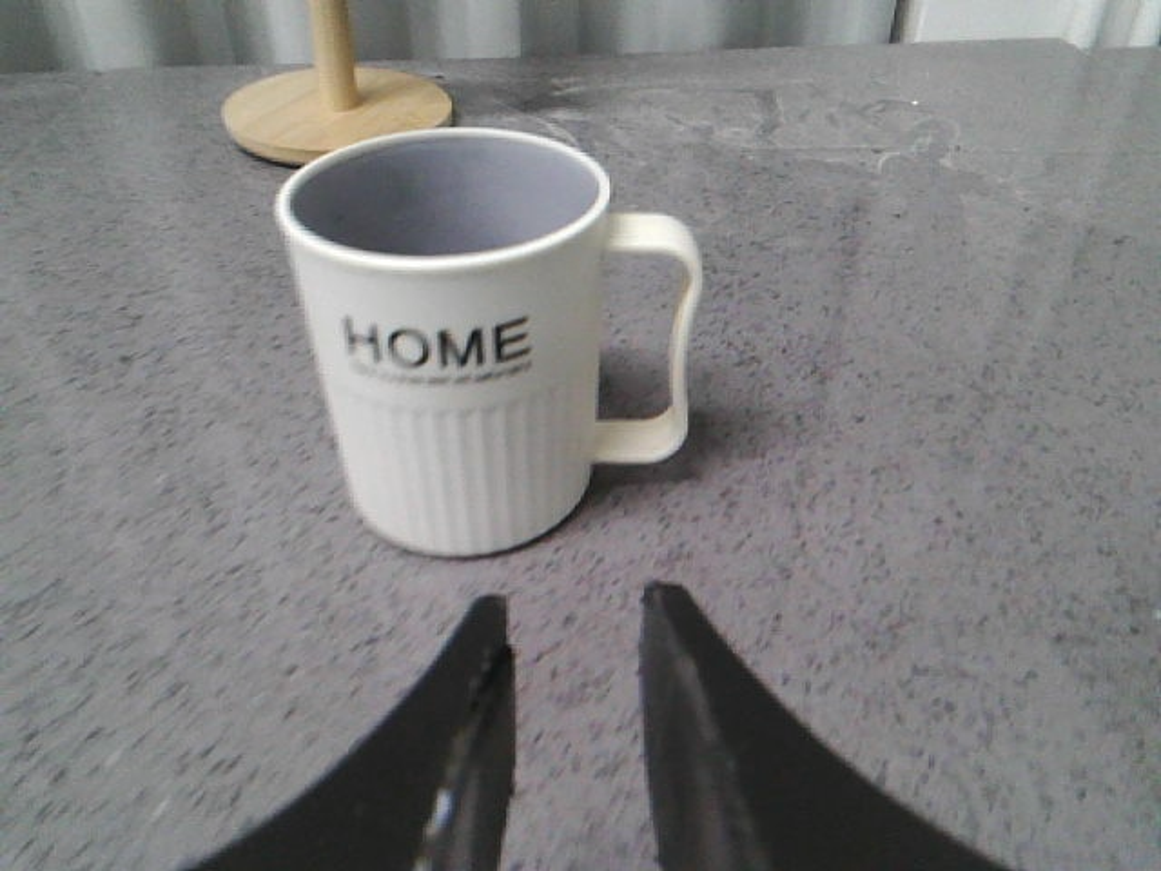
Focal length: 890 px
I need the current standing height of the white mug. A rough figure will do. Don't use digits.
Four inches.

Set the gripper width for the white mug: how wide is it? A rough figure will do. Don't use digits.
Four inches.

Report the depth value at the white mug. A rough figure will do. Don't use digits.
Eight inches.

